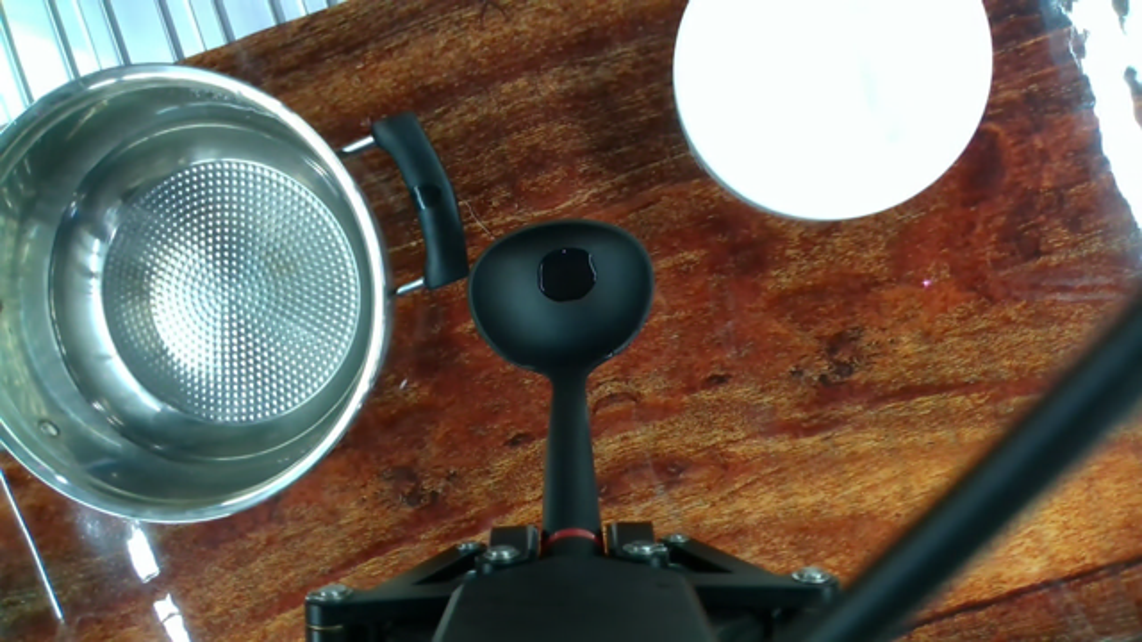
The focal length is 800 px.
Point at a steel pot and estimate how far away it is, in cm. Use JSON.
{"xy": [197, 282], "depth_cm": 58.4}
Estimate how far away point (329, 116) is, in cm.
58.5
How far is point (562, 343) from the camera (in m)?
0.372
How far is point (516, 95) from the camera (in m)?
0.575
